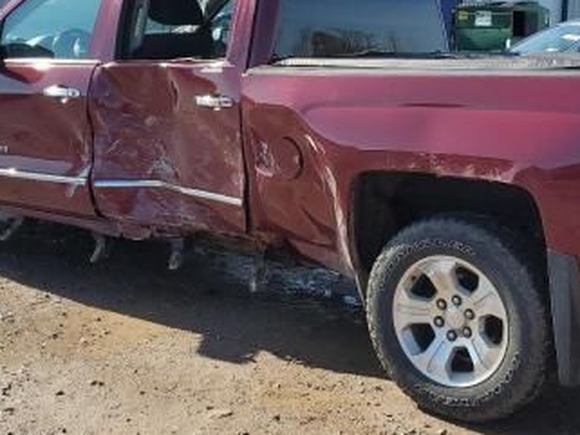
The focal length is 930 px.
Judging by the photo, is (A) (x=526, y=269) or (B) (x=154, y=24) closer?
(A) (x=526, y=269)

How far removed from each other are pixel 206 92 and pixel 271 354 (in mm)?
1361

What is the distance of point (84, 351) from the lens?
487 centimetres

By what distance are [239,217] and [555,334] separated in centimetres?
172

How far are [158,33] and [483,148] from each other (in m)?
2.23

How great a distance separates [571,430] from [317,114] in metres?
1.73

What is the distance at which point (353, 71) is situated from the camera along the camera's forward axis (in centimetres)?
400

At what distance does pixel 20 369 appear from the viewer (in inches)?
182

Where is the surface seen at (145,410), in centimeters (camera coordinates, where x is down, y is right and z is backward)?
(83, -62, -415)

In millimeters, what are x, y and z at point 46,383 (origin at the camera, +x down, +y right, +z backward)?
(767, -1127, -4464)

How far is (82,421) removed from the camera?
405 cm

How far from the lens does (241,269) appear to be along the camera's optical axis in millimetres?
6343

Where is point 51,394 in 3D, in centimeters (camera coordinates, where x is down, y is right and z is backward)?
(80, -107, -434)

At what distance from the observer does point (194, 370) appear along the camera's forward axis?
458 centimetres

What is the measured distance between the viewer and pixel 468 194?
3.99 m

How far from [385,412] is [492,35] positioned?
15.5 metres

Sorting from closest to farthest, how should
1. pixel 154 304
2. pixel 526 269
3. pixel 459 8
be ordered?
pixel 526 269, pixel 154 304, pixel 459 8

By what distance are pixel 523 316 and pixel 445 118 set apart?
2.76 feet

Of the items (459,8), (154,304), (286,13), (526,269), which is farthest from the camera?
(459,8)

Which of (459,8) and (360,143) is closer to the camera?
(360,143)

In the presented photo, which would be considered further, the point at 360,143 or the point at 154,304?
the point at 154,304

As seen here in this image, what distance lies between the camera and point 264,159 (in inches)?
173

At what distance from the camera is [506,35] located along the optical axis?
1851cm
